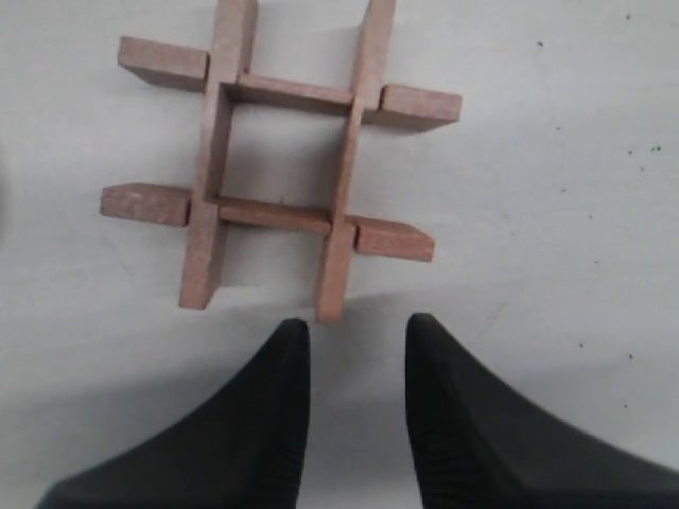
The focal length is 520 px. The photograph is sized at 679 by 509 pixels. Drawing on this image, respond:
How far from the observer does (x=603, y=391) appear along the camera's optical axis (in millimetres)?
159

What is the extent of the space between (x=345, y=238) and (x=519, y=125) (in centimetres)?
6.4

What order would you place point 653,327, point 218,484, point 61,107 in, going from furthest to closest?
point 653,327, point 61,107, point 218,484

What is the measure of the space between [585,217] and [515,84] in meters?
0.04

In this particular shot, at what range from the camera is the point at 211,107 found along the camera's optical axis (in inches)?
4.54

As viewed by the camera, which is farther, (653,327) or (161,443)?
(653,327)

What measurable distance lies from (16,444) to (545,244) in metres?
0.16

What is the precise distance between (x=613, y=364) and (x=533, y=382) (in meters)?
0.03

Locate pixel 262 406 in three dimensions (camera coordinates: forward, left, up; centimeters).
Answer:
(7.8, 1.1, -2.6)

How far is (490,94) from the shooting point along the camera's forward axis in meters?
0.15

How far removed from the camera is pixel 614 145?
15.1 centimetres

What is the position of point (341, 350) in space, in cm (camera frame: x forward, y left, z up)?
(15.1, -0.1, -3.4)

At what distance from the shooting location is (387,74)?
5.64 inches

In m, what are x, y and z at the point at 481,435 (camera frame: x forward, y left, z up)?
(0.068, -0.018, -0.026)

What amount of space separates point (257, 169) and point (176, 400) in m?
0.07

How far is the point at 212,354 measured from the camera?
14.7 centimetres

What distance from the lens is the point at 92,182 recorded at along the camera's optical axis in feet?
0.46

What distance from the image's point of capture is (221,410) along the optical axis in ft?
0.25

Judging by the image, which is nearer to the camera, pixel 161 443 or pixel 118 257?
pixel 161 443

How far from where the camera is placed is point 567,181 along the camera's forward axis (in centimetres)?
15.1

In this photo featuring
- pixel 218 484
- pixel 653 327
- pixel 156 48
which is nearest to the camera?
pixel 218 484

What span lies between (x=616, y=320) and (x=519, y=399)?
0.10 metres

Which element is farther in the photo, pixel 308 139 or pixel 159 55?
pixel 308 139
